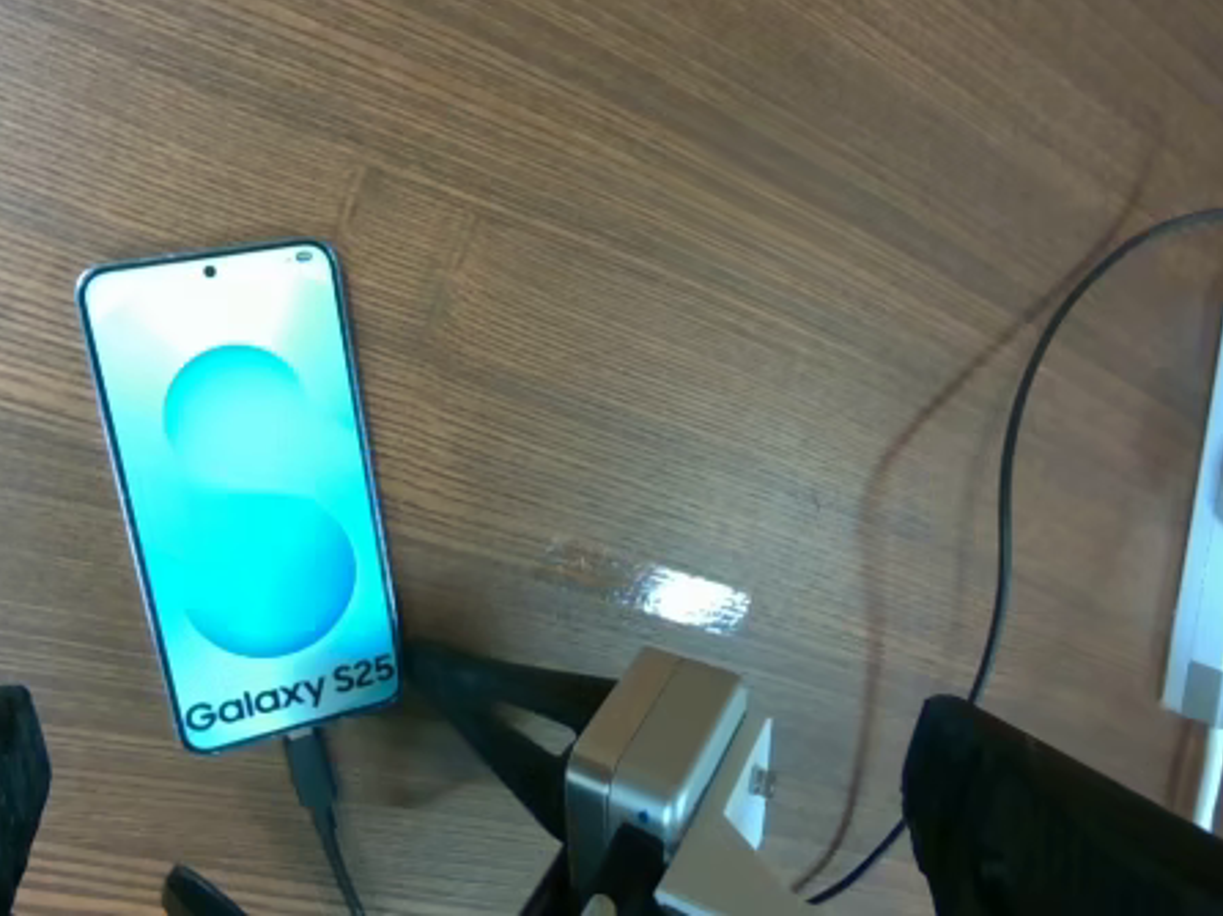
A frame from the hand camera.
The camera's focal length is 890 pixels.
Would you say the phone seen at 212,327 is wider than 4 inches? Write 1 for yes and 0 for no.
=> 0
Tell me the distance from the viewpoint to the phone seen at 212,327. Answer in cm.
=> ~24.6 centimeters
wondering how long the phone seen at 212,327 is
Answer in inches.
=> ~5.7 inches
